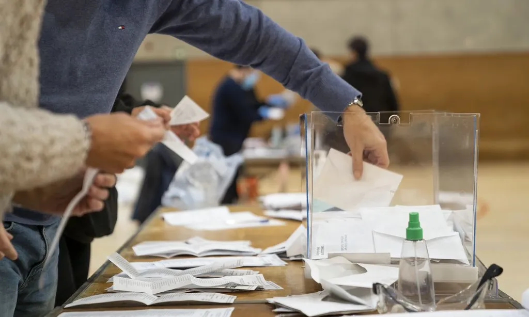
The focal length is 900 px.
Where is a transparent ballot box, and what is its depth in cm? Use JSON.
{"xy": [393, 187], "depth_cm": 203.7}
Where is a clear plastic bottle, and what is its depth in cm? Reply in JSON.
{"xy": [416, 267], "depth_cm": 168.7}
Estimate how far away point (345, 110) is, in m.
2.095
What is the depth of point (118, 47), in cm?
185.4
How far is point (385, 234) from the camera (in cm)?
194.7
